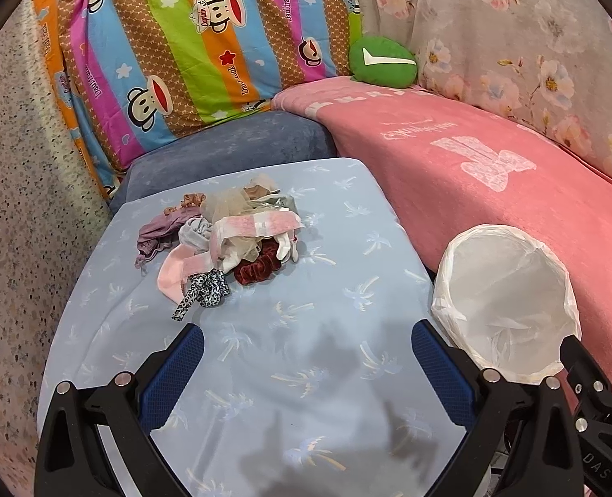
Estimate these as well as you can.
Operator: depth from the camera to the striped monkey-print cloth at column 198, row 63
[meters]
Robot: 0.723
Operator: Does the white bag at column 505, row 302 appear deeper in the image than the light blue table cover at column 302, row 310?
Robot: Yes
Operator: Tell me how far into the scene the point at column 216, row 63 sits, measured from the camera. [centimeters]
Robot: 76.7
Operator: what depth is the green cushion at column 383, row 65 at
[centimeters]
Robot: 96.8
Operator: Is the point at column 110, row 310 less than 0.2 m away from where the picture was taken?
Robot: No
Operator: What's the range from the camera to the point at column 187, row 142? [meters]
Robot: 0.880
